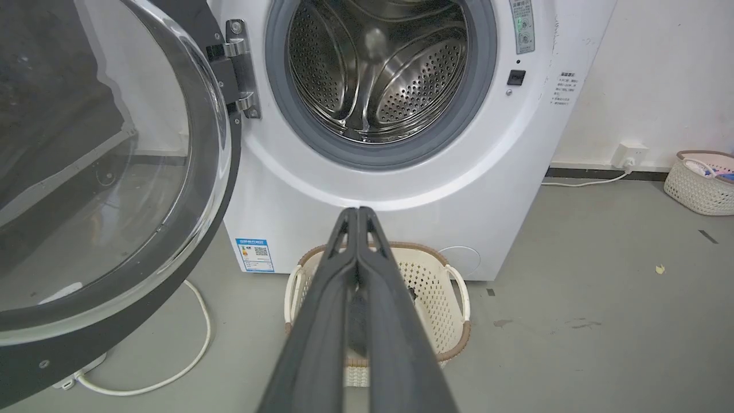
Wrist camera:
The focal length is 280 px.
I'm trying to tell which is farther from the camera, the surface at (597,249) or the surface at (516,289).
(A) the surface at (516,289) (B) the surface at (597,249)
(B) the surface at (597,249)
Estimate depth: the surface at (587,201).
(A) 205.0 centimetres (B) 97.7 centimetres
(B) 97.7 centimetres
which one is more distant the surface at (622,217) or the surface at (557,61)
(A) the surface at (622,217) (B) the surface at (557,61)
(A) the surface at (622,217)
Camera-to-surface at (289,151) range?
(A) 49.7 centimetres (B) 30.7 centimetres
(A) 49.7 centimetres
I want to know how far the surface at (587,201) is from the surface at (516,289).
(A) 199.2 centimetres (B) 105.2 centimetres (C) 55.6 centimetres (D) 377.2 centimetres
(C) 55.6 centimetres
Could you estimate how far the surface at (413,121) is from the camera?
(A) 92.4 centimetres (B) 48.4 centimetres (C) 176.2 centimetres (D) 336.4 centimetres
(B) 48.4 centimetres
